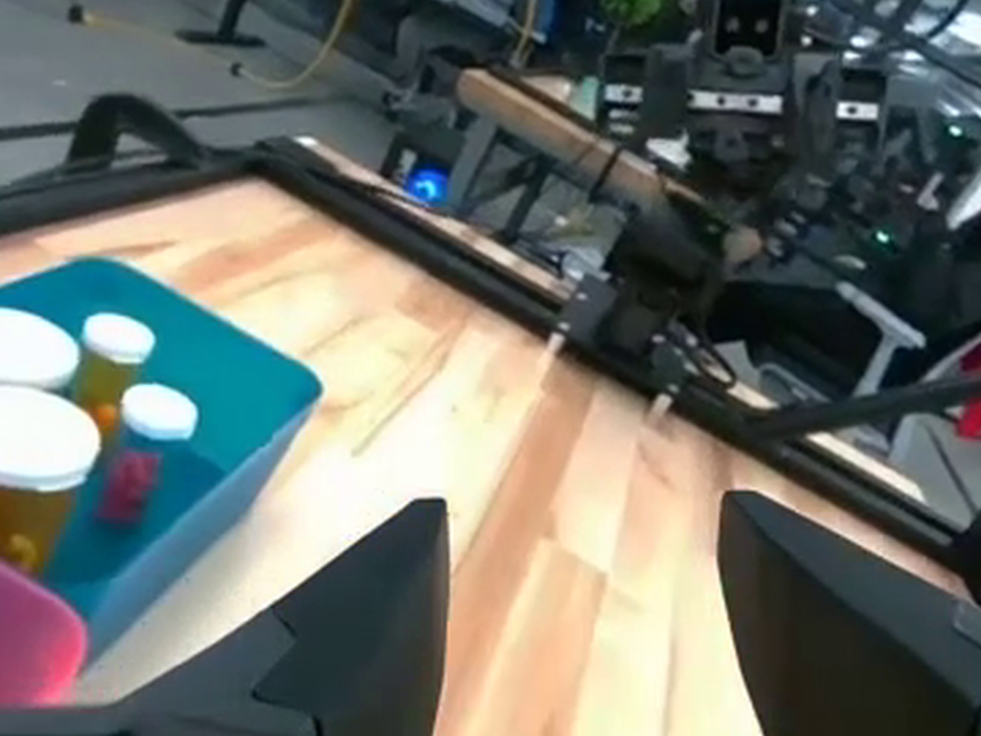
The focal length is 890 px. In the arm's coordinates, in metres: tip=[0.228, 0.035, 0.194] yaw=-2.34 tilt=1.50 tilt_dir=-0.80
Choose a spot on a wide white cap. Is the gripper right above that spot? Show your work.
Wide white cap: pixel (20, 437)
Where the gripper would land: below the picture
Gap right in the picture: about -0.116 m
Gap up in the picture: about 0.165 m
Picture right, in the arm's axes = (cos(yaw), sin(yaw)) = (cos(-2.34), sin(-2.34)) = (-0.696, -0.718)
Picture up, in the arm's axes = (-sin(yaw), cos(yaw)) = (0.718, -0.696)
Move = gap right * picture right + gap up * picture up = -0.116 * (-0.696, -0.718) + 0.165 * (0.718, -0.696) = (0.199, -0.032) m
New position = tip + move = (0.228, 0.035) + (0.199, -0.032) = (0.427, 0.003) m
Distance to move = sqrt(0.199^2 + (-0.032)^2) = 0.202 m
Lined up (within 0.02 m)? 0.202 >= 0.02, so no
